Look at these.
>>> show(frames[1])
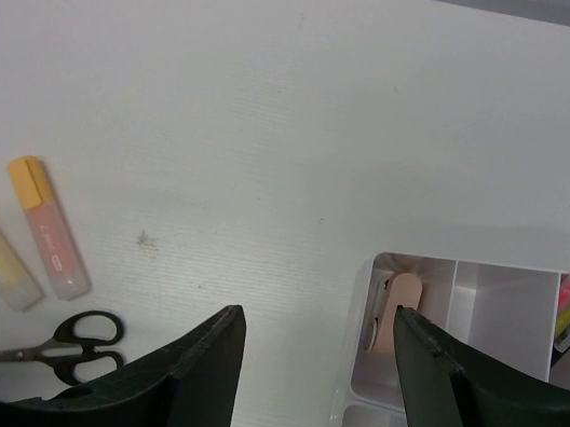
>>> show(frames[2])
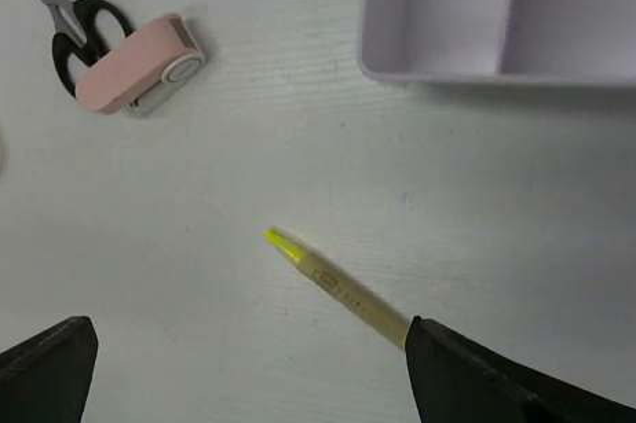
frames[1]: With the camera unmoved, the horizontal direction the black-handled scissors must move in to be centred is right.
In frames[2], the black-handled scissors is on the left.
